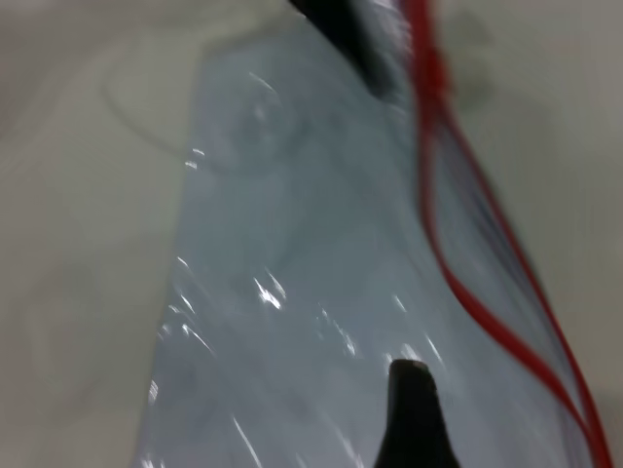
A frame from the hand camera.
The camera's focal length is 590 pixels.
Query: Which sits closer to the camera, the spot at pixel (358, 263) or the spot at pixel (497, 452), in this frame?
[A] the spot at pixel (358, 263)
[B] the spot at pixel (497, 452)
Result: B
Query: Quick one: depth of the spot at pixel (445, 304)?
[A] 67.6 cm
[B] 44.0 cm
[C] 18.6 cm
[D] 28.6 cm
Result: D
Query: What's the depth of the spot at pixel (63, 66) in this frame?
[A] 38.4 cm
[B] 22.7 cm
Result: A
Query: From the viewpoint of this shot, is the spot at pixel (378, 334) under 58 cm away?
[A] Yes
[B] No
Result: A
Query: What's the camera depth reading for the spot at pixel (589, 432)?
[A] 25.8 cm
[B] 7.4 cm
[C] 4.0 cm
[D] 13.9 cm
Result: A
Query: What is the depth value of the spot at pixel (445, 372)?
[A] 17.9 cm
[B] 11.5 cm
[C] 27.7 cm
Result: C
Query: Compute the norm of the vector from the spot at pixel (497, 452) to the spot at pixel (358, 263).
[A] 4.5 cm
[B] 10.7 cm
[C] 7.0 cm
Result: B
